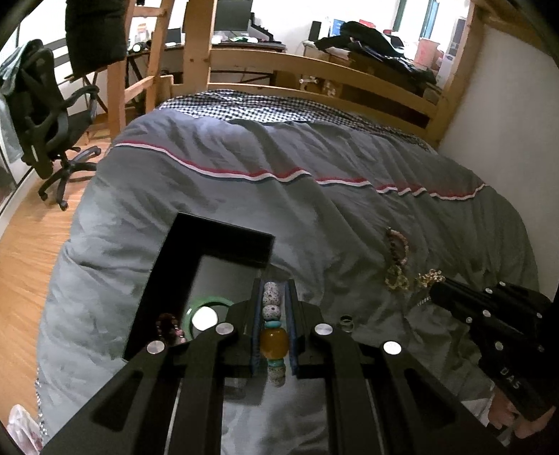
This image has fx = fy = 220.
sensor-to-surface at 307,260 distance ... 30.2 centimetres
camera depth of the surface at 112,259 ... 19.9 centimetres
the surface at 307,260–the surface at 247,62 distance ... 73.4 centimetres
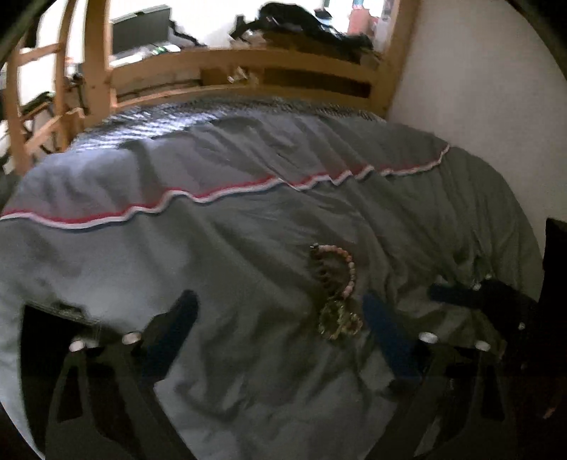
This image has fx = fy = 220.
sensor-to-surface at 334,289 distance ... 22.7 centimetres
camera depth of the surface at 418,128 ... 67.8 centimetres
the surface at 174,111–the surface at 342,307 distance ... 68.0 centimetres
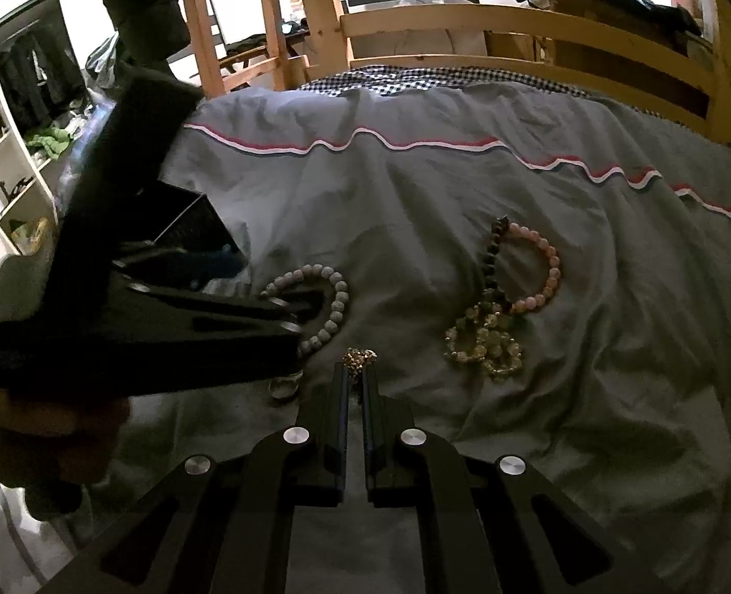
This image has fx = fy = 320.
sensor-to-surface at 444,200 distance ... 23.1 centimetres
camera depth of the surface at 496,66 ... 56.5 centimetres
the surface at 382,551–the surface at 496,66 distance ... 86.4 centimetres
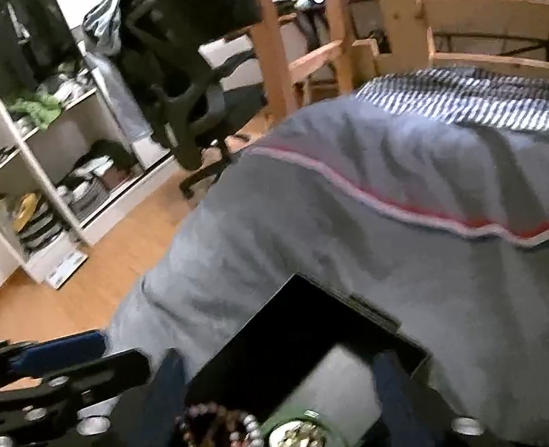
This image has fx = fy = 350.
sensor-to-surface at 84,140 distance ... 221.4 centimetres
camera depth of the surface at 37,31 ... 143.9 centimetres
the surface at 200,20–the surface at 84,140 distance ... 221.0 centimetres
